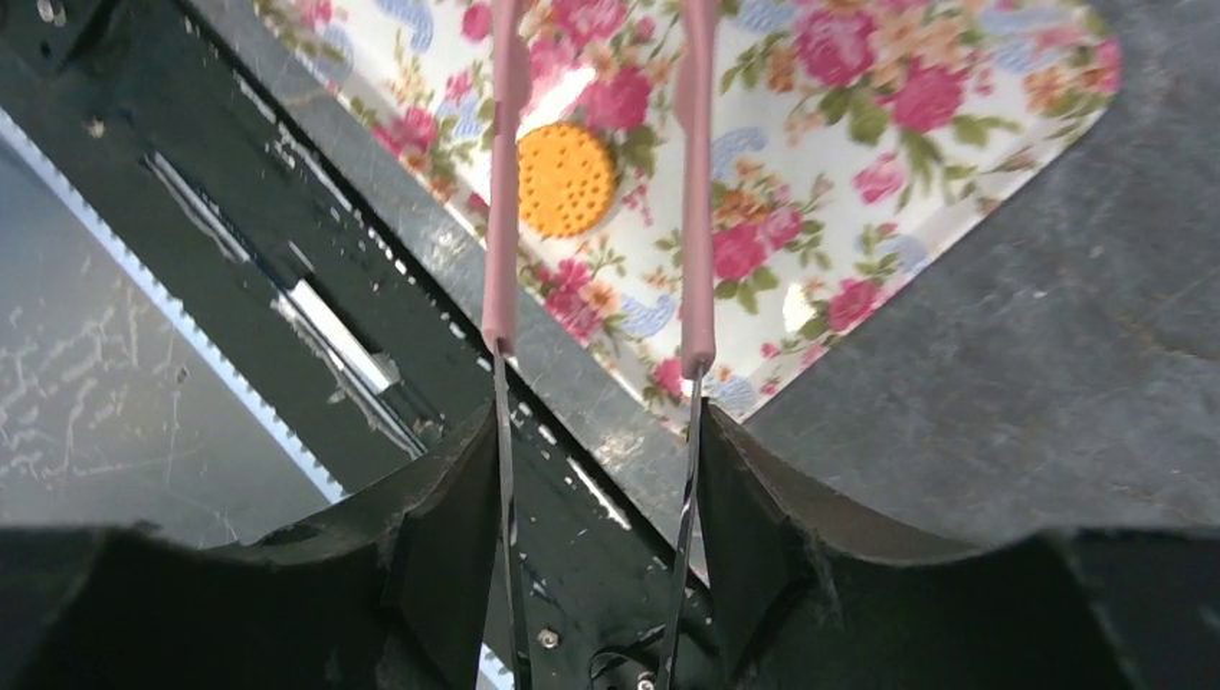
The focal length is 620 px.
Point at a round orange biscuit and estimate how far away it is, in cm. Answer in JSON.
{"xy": [566, 158], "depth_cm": 25.9}
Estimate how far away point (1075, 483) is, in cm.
25.8
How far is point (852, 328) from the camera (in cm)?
24.6
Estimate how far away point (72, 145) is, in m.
0.32
